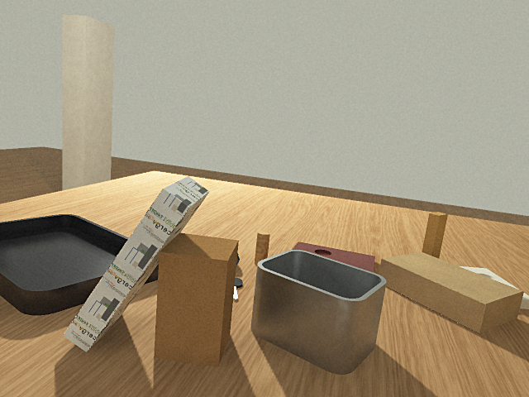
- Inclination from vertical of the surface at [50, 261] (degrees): 90 deg
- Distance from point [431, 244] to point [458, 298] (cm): 15 cm
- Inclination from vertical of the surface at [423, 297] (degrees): 0 deg
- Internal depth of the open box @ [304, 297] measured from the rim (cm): 6 cm
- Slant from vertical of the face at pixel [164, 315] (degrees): 0 deg
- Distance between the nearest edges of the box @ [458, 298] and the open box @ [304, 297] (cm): 12 cm
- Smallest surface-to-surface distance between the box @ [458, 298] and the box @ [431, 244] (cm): 2 cm
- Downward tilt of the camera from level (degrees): 12 deg
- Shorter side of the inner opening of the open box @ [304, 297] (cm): 7 cm
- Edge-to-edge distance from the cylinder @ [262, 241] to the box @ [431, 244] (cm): 24 cm
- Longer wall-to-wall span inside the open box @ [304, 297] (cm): 10 cm
